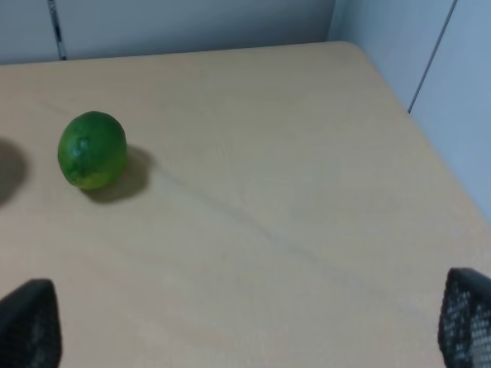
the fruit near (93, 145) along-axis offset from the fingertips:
348 millimeters
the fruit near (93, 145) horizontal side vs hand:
Left
